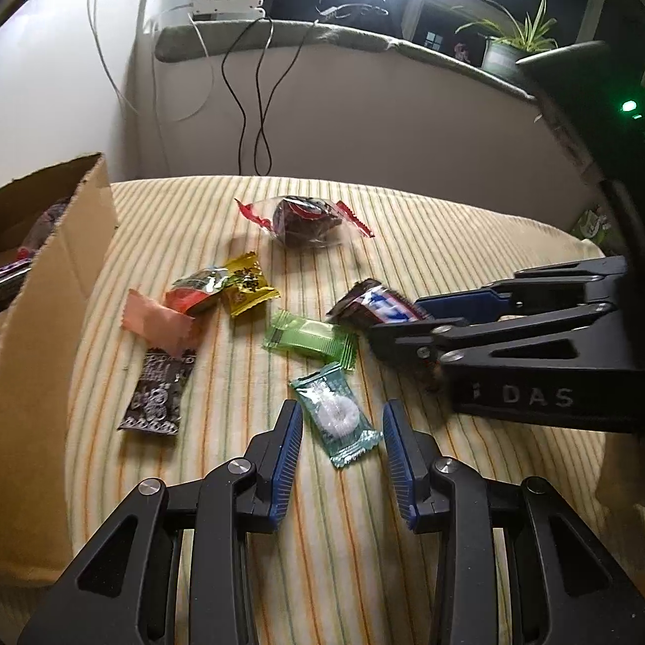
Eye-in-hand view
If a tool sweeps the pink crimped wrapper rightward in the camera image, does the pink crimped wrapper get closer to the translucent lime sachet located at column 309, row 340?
Yes.

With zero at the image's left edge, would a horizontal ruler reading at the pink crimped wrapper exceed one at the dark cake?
No.

